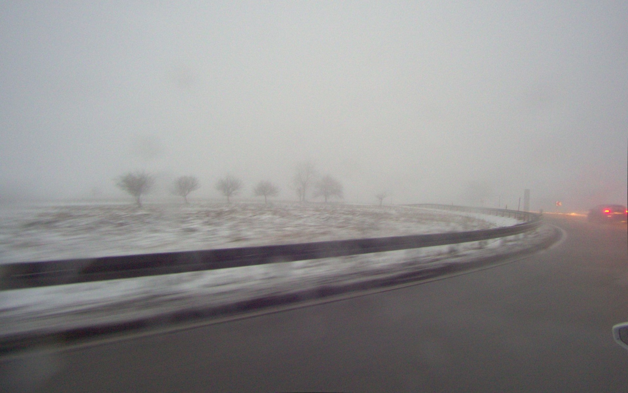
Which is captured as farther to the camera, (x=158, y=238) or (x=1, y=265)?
(x=158, y=238)

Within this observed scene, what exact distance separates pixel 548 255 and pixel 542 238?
495 centimetres

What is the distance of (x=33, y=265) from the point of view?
693 centimetres

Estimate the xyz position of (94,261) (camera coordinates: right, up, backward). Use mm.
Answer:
(-5042, -1362, -7319)

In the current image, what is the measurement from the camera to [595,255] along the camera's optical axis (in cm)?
959

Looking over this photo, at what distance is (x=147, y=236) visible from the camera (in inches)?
467

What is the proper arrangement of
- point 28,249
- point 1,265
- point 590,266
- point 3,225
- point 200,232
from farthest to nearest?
point 3,225, point 200,232, point 28,249, point 590,266, point 1,265

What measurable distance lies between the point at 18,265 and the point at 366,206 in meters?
7.47

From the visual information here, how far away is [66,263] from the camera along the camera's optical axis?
23.4ft

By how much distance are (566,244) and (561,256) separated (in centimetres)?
362

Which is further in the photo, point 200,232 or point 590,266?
point 200,232

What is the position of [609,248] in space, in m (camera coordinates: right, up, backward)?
(10.16, -1.63, -11.18)

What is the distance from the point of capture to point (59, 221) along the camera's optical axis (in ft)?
59.7

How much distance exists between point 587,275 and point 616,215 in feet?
80.1

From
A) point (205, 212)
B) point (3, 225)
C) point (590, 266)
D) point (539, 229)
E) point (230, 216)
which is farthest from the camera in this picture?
point (205, 212)

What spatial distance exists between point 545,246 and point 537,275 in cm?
622

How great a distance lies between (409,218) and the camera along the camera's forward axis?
23.1 m

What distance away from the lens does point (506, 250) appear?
397 inches

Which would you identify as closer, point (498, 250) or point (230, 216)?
point (498, 250)

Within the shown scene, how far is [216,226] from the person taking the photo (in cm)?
1643

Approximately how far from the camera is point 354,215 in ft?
89.2

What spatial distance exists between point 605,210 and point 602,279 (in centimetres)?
2459

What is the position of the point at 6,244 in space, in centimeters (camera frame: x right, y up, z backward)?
(-907, -127, -941)
